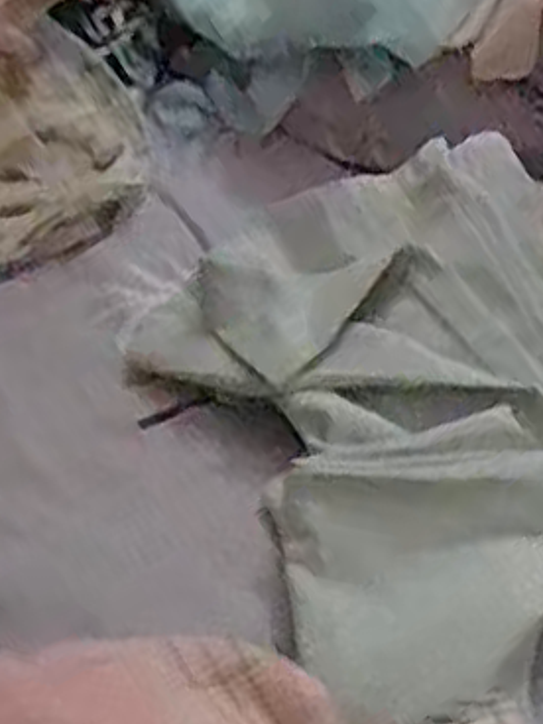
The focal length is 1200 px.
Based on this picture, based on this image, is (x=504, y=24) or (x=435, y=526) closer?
(x=435, y=526)

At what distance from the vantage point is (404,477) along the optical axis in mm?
579

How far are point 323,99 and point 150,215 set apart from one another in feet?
0.507

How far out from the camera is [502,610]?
0.544m

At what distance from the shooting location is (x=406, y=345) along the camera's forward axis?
2.090 feet

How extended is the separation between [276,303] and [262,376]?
0.157 feet

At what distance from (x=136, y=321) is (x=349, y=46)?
0.260 m

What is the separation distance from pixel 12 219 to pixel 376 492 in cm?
33.2

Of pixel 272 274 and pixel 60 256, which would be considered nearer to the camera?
pixel 272 274

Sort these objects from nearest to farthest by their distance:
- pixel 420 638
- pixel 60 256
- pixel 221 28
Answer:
pixel 420 638
pixel 60 256
pixel 221 28

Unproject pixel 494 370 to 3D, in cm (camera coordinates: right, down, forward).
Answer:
(11.5, 0.5, 61.5)

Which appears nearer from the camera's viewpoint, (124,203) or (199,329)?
(199,329)

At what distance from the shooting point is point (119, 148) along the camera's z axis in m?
0.844

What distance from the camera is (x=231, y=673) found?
369 millimetres

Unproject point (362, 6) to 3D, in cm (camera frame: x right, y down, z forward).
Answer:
(6.3, -24.0, 82.6)

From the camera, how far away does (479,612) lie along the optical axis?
54.7 centimetres

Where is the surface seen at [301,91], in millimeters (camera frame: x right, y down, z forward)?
(22, -190, 858)

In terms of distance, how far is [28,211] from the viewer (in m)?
0.790

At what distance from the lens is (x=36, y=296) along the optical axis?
2.534ft

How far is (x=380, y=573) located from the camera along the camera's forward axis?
56.6cm

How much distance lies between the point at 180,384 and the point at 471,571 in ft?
0.729

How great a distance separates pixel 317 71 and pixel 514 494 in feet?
1.306

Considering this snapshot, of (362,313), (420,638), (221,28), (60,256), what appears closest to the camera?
(420,638)
